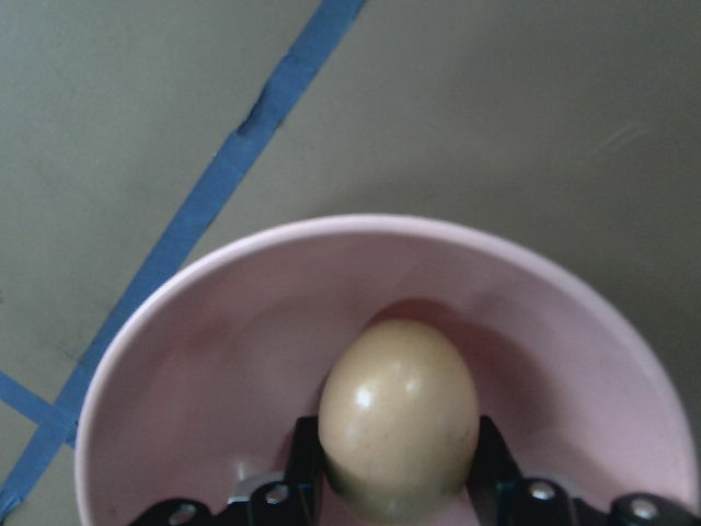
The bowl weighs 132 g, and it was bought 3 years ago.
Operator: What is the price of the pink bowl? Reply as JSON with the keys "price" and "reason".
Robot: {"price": null, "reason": "The photo doesn't show what the bowl costs, so I can't tell."}
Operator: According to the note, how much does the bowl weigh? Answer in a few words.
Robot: It weighs 132 g.
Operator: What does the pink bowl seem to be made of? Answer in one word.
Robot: Plastic
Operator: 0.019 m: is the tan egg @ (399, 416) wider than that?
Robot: Yes.
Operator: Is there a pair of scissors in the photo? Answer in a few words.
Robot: No, there are no scissors.
